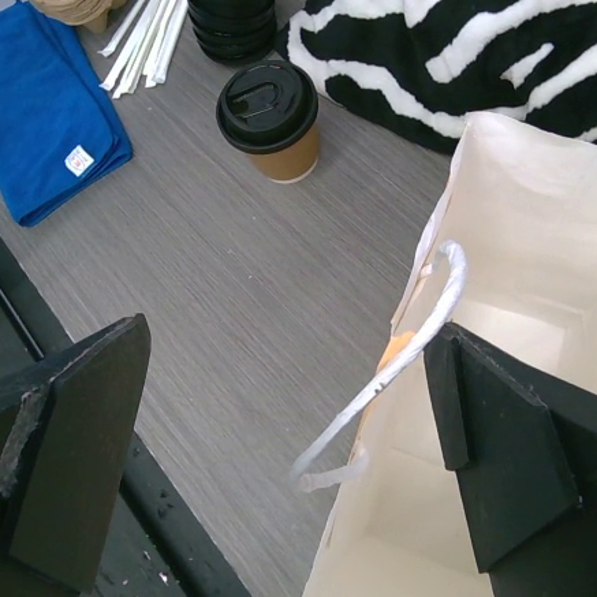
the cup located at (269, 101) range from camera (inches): 17.4
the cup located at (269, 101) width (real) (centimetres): 8.3
